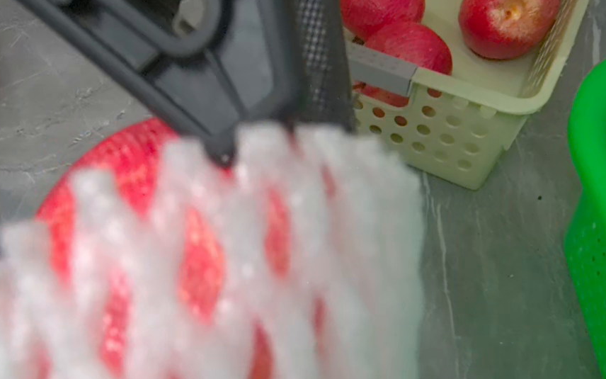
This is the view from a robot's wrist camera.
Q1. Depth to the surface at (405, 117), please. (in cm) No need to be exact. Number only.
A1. 31

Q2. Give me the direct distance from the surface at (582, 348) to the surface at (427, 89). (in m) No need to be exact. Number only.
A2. 0.16

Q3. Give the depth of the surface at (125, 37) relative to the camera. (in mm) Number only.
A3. 76

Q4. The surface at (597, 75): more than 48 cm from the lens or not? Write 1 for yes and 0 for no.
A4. 0

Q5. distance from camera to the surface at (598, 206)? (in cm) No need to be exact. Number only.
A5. 20

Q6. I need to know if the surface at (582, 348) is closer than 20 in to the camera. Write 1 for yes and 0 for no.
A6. 1

